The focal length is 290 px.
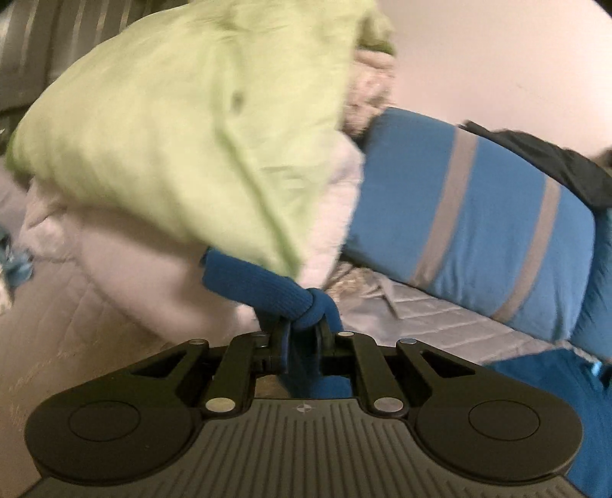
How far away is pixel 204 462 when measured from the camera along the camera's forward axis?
0.138 ft

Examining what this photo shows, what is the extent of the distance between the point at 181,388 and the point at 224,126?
0.179 metres

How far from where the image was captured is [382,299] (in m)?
0.481

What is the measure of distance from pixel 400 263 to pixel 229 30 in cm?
44.7

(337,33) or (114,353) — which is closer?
(337,33)

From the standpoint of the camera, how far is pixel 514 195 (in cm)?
40.3

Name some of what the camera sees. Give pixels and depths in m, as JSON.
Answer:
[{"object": "pale green quilt", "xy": [184, 126], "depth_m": 0.178}]

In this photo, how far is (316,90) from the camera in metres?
0.238

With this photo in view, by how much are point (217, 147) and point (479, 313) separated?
21.27 inches

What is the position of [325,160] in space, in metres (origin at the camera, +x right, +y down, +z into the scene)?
(0.023, -0.086, 0.248)

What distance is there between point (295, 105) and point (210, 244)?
0.140 meters

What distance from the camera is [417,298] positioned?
0.507m

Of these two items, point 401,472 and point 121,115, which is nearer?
point 401,472

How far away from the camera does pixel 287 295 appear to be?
0.128m

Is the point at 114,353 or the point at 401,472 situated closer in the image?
the point at 401,472

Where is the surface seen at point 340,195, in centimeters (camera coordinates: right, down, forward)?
(6.4, -9.7, 44.9)

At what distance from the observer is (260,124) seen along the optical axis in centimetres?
20.8

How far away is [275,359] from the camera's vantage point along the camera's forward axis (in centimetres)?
9.3
